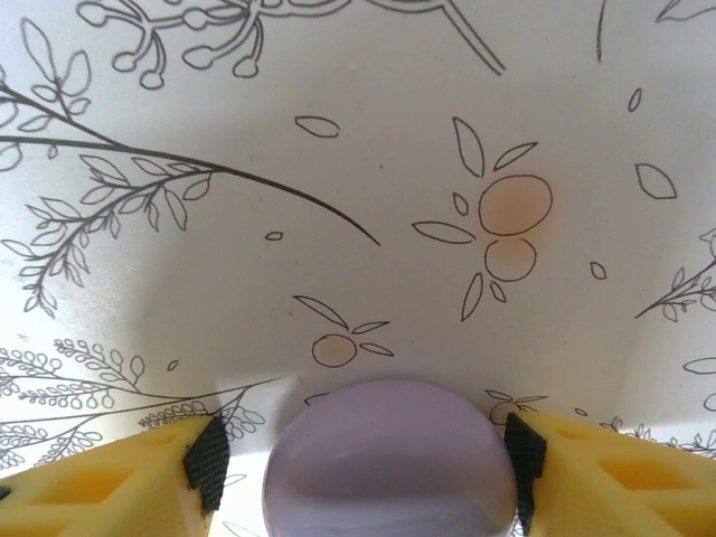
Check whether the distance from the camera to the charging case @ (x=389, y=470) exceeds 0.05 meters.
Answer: yes
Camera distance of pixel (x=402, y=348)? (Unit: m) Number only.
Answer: 0.085
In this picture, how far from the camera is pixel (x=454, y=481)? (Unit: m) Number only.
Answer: 0.077
